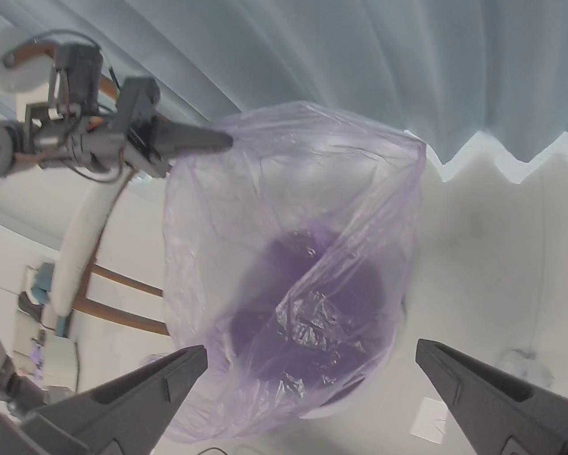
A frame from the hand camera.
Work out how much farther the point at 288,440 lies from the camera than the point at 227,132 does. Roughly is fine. 7 inches
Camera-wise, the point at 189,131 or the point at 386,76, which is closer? the point at 189,131
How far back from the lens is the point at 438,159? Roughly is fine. 18 inches
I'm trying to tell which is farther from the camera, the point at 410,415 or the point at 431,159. the point at 431,159
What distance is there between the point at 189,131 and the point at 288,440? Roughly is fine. 23 inches
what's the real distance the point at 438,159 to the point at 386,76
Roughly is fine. 9 inches
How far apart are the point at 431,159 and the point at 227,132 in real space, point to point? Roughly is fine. 19 inches
